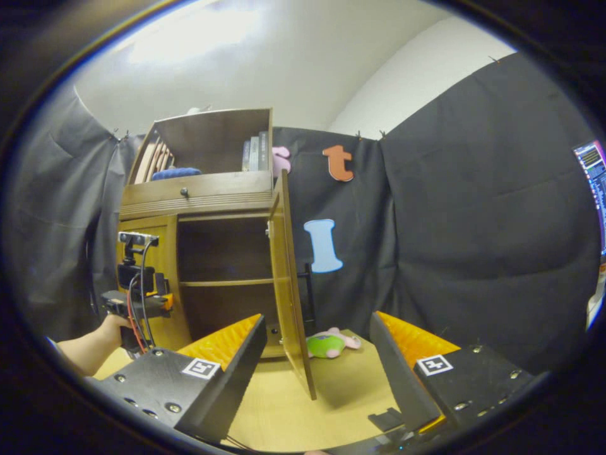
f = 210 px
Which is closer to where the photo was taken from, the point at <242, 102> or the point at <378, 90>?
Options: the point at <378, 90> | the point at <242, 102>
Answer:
the point at <378, 90>
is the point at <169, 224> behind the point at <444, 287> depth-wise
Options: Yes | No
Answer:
No
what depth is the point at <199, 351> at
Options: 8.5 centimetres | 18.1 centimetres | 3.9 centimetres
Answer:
8.5 centimetres
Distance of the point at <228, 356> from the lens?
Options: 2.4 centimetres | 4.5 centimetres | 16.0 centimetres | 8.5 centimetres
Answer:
8.5 centimetres
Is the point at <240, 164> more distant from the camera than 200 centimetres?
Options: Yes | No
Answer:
No
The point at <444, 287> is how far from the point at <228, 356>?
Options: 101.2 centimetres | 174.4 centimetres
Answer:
101.2 centimetres
